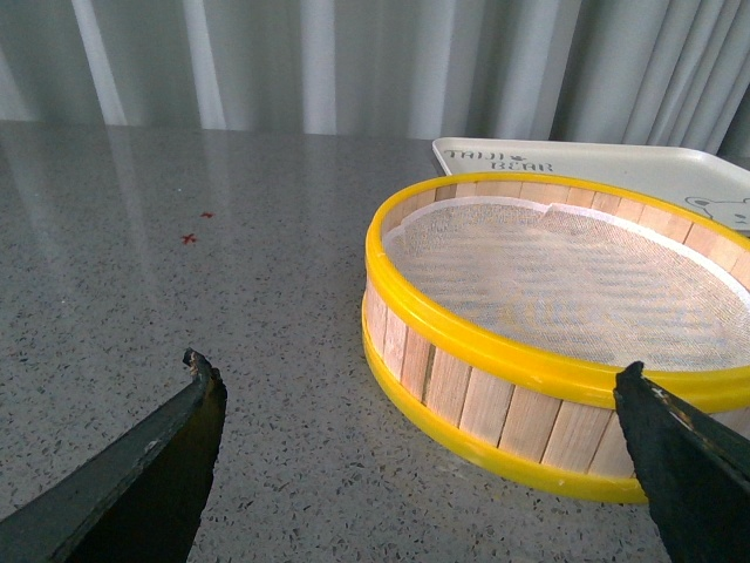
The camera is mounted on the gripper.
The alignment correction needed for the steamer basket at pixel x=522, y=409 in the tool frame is 4.9cm right and 6.4cm down.
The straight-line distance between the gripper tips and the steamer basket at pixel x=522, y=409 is 9.9cm.
